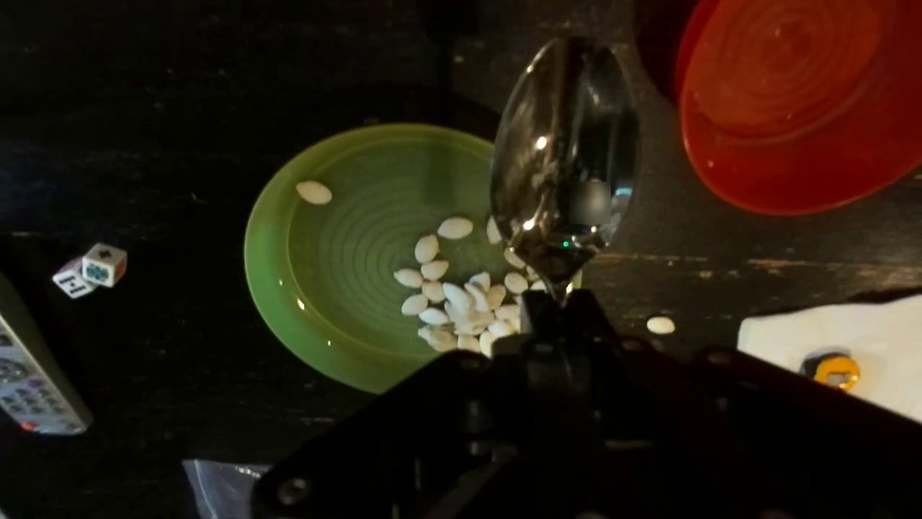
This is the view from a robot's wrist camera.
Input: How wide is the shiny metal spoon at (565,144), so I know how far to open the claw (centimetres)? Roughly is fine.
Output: 4 centimetres.
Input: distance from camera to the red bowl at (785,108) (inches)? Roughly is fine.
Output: 10 inches.
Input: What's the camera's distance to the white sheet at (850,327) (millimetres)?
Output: 335 millimetres.
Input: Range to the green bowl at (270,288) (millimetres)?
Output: 303 millimetres.
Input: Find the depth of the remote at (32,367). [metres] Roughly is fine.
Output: 0.34 metres.
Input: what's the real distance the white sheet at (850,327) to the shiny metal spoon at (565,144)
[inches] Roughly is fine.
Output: 12 inches.
